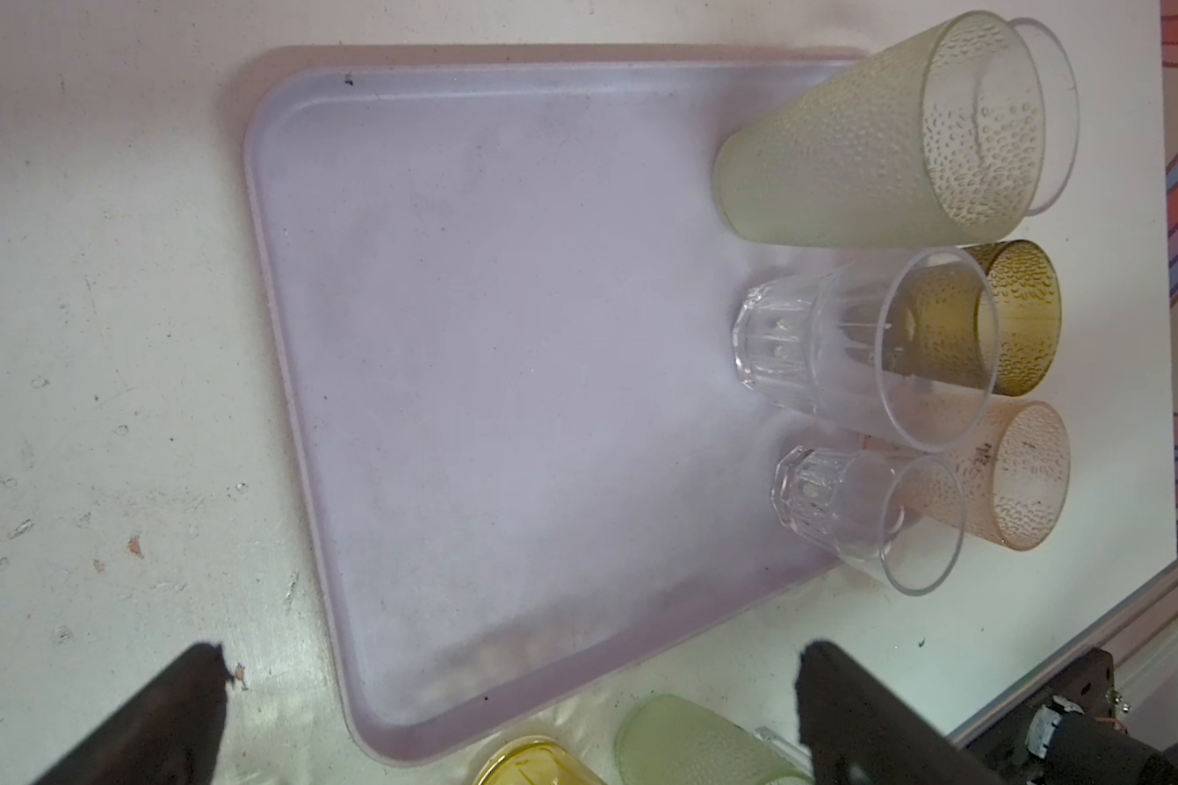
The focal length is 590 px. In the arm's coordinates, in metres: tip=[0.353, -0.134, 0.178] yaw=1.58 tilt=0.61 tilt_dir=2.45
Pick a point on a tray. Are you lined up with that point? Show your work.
Tray: pixel (509, 270)
Where the gripper would land if lowered vertically: (345, 474)
Offset right in the picture ≈ 0.073 m
Offset up in the picture ≈ 0.080 m
Picture right, in the arm's axes = (cos(yaw), sin(yaw)) = (cos(1.58), sin(1.58)) = (-0.009, 1.000)
Picture up, in the arm's axes = (-sin(yaw), cos(yaw)) = (-1.000, -0.009)
Move = offset right * picture right + offset up * picture up = 0.073 * (-0.009, 1.000) + 0.080 * (-1.000, -0.009) = (-0.081, 0.072) m
Goal = tip + move = (0.353, -0.134) + (-0.081, 0.072) = (0.272, -0.062) m
Length of the move = sqrt((-0.081)^2 + 0.072^2) = 0.108 m
Lined up (within 0.02 m)? 0.108 >= 0.02, so no
